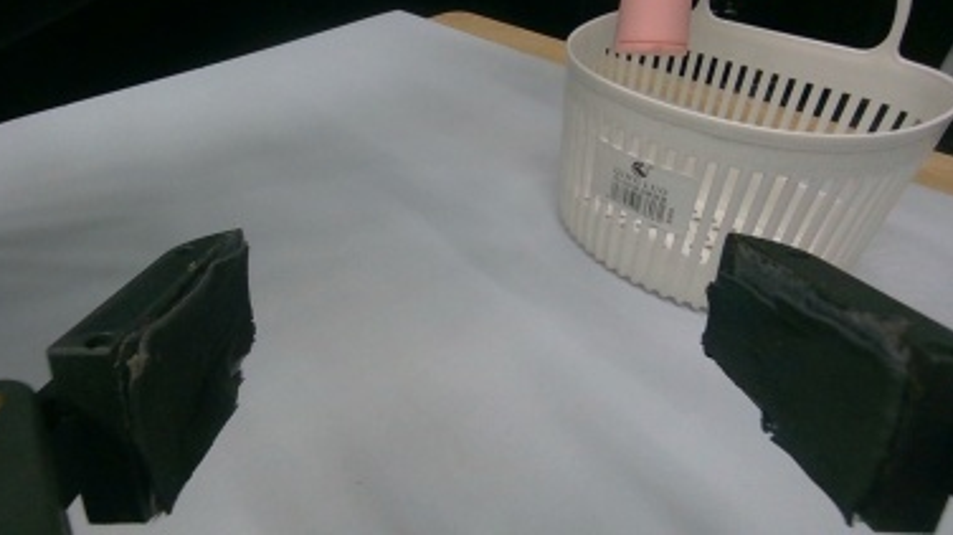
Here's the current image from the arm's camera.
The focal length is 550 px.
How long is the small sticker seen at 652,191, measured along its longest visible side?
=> Lengthwise, the small sticker seen at 652,191 comes in at around 4.6 cm.
